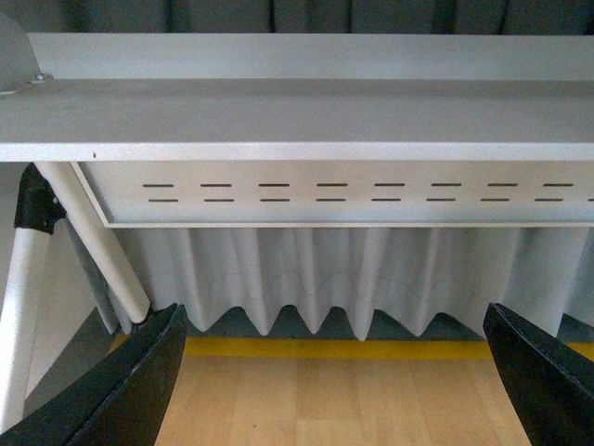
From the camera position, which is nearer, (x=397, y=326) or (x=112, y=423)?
(x=112, y=423)

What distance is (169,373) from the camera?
0.09 metres

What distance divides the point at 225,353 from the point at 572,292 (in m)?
0.70

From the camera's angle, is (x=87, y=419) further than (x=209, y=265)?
No

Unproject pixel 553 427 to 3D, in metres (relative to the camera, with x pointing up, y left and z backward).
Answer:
(-0.041, -0.053, -0.076)

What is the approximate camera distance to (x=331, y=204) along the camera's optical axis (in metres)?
0.55

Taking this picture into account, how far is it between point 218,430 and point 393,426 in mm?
309

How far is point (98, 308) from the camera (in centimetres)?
74.7

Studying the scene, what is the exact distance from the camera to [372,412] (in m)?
0.67

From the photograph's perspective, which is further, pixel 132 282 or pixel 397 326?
pixel 397 326

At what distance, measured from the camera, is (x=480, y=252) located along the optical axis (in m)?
0.70

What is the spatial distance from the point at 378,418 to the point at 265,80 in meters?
0.60

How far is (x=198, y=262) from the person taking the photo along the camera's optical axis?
0.71 metres

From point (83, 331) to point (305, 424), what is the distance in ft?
1.47

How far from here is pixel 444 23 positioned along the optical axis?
54.4cm

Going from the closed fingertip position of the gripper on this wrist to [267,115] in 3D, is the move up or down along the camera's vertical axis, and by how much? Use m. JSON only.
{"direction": "up", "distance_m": 0.147}

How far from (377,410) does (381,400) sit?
22 mm

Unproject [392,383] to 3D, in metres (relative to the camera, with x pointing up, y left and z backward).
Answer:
(-0.302, -0.186, -0.718)

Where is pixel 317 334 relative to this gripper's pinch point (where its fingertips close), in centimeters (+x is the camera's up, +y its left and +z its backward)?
(-21.5, -3.9, -72.9)

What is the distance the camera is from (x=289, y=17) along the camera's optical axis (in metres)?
0.52

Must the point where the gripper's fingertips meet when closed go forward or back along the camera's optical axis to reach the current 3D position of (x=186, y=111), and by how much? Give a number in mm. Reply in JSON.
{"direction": "forward", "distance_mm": 328}

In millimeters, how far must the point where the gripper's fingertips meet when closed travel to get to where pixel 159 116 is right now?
378

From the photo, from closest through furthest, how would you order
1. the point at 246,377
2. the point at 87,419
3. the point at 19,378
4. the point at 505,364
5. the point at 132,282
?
the point at 87,419
the point at 505,364
the point at 19,378
the point at 132,282
the point at 246,377

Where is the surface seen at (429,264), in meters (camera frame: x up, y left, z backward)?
(-0.068, -0.252, -0.704)

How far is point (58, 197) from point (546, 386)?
21.86 inches

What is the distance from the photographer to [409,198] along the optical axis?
532 mm

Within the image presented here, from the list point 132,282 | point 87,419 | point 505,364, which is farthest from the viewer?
point 132,282
